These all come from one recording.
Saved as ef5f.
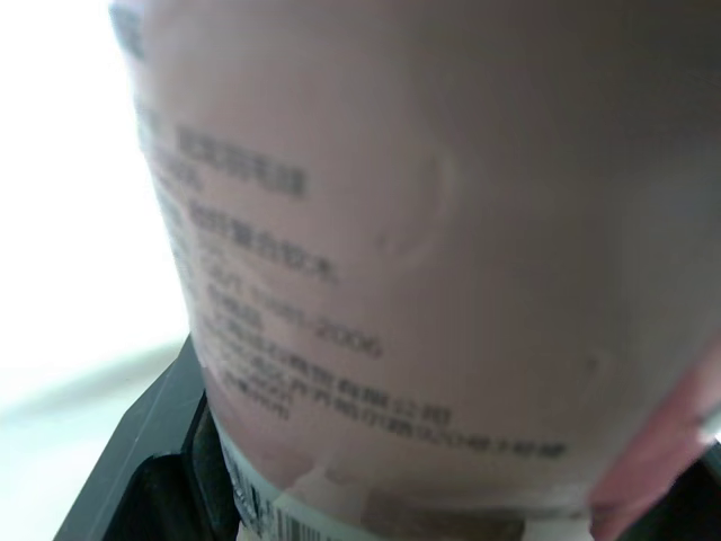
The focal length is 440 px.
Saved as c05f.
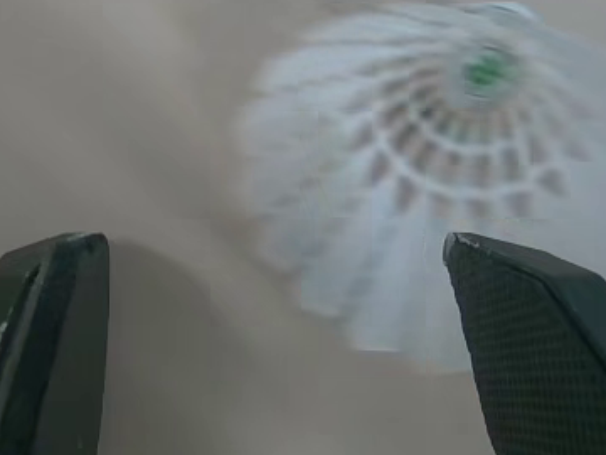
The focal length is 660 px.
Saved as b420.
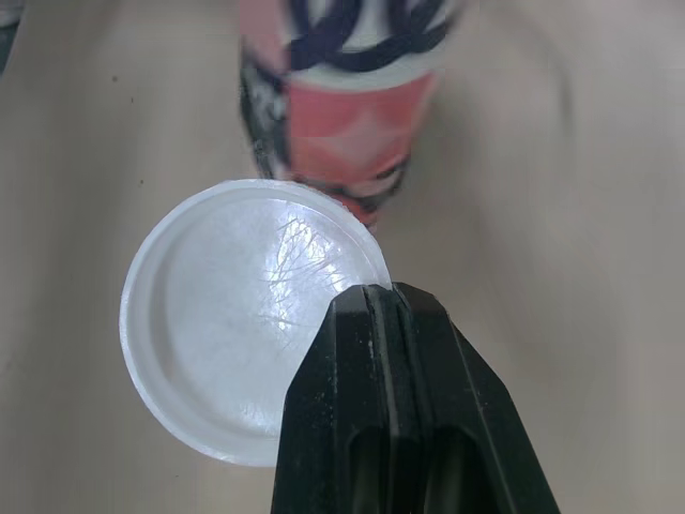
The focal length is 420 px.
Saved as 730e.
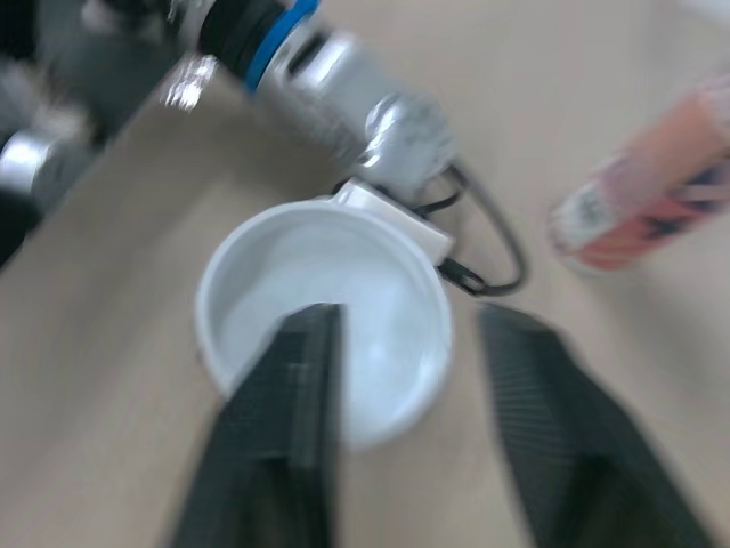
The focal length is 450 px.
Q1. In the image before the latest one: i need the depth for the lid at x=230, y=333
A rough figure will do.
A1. 11cm from the camera.

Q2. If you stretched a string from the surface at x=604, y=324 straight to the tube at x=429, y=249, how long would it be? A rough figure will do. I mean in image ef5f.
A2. Roughly 2cm.

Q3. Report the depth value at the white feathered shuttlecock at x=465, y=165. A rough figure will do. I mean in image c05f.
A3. 15cm from the camera.

